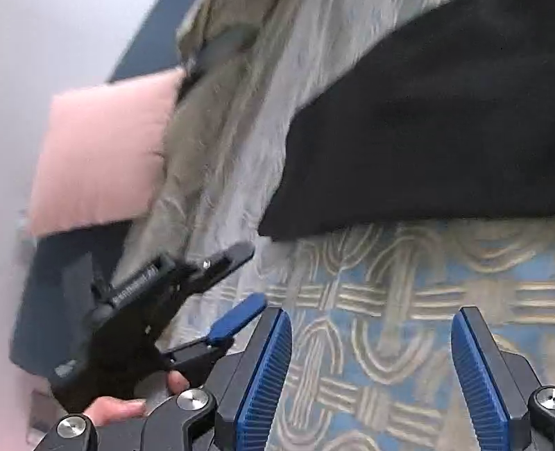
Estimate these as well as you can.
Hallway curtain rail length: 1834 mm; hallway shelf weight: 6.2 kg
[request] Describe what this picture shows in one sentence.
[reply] A black gripper with blue-lined fingers is held over a bed with a patterned cover, a dark cloth and a pink pillow, while a hand holds a similar gripper on the left.
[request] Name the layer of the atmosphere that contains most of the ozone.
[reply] Most of the ozone is found in the stratosphere.
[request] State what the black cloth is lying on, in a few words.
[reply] On the patterned bedspread
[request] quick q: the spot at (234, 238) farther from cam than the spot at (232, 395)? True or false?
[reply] true
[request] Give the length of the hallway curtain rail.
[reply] The hallway curtain rail is 1834 mm long.
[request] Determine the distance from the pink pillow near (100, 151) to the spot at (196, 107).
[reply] approx. 26.9 centimetres
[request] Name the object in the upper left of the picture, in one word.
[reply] Pillow
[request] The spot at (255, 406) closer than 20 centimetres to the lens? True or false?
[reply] true
